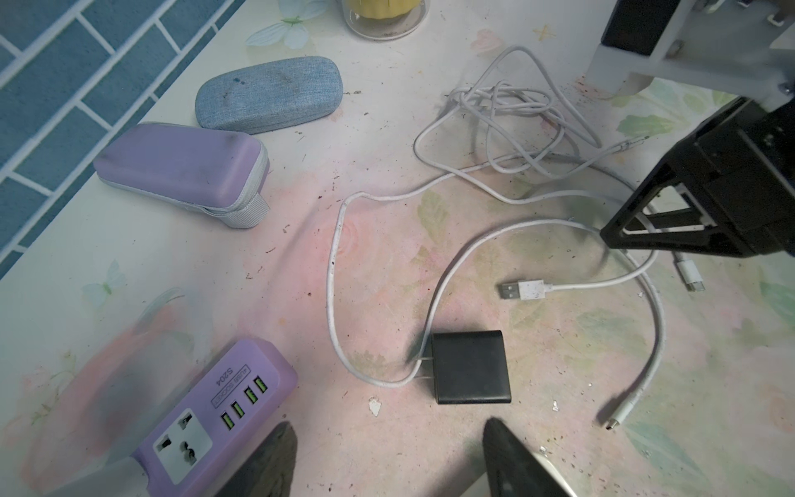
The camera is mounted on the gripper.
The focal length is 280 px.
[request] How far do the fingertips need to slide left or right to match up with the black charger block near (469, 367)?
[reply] 2.2 inches to the right.
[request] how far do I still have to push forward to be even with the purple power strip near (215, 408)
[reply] 2.9 inches.
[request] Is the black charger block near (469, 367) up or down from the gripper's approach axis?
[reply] Down.
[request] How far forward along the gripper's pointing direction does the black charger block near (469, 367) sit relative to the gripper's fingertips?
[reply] 3.2 inches.
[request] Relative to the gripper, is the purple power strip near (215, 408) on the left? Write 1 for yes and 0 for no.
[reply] 1
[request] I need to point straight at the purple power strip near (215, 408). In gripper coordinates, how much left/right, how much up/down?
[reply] 4.9 inches to the left / 3.5 inches down.
